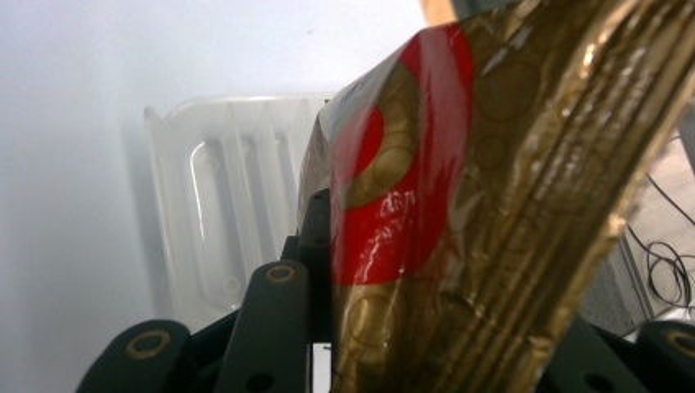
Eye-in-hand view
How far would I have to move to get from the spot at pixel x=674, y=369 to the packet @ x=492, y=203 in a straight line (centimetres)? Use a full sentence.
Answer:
In the real scene, the spot at pixel x=674, y=369 and the packet @ x=492, y=203 are separated by 4 cm, point to point.
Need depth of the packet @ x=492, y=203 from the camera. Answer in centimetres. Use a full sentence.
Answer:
The z-distance from the camera to the packet @ x=492, y=203 is 5 cm.
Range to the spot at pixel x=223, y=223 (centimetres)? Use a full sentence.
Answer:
The range from the camera to the spot at pixel x=223, y=223 is 26 cm.
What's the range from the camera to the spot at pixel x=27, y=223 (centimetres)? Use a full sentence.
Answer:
Measured from the camera, the spot at pixel x=27, y=223 is 22 cm away.
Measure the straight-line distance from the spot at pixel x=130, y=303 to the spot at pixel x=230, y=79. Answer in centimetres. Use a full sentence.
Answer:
Going straight from the spot at pixel x=130, y=303 to the spot at pixel x=230, y=79 covers 18 cm.
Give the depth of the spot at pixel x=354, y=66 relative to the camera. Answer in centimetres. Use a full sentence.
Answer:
The camera sees the spot at pixel x=354, y=66 at a depth of 33 cm.
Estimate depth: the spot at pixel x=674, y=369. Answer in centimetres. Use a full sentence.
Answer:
The spot at pixel x=674, y=369 lies at roughly 6 cm from the camera.
